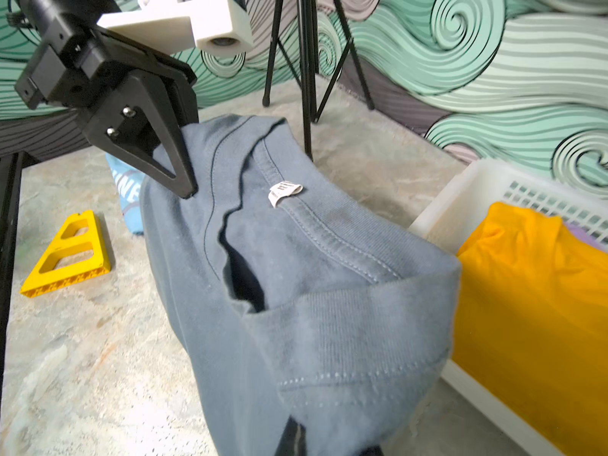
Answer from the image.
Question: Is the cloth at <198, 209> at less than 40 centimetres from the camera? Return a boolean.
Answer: True

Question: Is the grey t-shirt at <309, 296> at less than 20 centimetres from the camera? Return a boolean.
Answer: True

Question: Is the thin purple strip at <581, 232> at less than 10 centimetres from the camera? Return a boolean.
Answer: False

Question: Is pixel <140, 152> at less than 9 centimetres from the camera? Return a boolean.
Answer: False

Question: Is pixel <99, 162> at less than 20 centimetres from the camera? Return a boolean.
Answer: False

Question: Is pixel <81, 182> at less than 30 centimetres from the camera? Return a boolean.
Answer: False

